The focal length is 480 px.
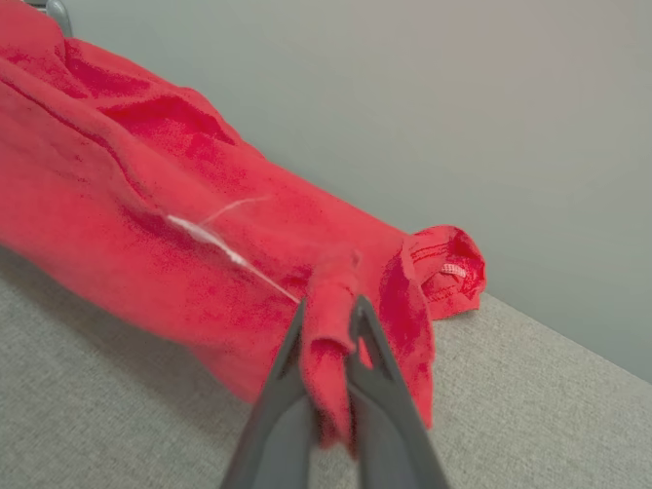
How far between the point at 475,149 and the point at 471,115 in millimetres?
30

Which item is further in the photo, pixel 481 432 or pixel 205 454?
pixel 481 432

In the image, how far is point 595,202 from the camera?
383 millimetres

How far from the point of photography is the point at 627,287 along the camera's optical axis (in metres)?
0.406

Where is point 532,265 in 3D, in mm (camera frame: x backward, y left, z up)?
(-444, -189, -20)

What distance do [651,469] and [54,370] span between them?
0.284 metres

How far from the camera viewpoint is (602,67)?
1.091 feet

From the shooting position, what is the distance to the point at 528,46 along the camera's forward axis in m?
0.351

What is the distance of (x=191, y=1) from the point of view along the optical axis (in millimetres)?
509

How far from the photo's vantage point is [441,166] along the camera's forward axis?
443 mm

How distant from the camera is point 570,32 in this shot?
0.332 metres

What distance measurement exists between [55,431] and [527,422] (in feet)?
0.691

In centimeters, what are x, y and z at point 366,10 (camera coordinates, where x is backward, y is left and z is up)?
(-40.5, -3.4, 19.5)

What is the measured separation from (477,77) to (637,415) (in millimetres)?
262

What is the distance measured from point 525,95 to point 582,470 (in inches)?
10.48

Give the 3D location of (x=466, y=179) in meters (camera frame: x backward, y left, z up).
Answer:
(-0.437, -0.126, 0.058)

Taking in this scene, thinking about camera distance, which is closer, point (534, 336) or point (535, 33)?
point (534, 336)

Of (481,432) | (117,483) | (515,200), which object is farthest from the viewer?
(515,200)

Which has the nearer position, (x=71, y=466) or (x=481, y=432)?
(x=71, y=466)

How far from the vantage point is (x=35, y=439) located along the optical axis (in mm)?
170

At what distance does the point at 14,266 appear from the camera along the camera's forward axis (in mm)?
218

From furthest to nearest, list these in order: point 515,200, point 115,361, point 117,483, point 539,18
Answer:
point 515,200 → point 539,18 → point 115,361 → point 117,483

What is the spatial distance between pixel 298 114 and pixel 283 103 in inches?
0.86
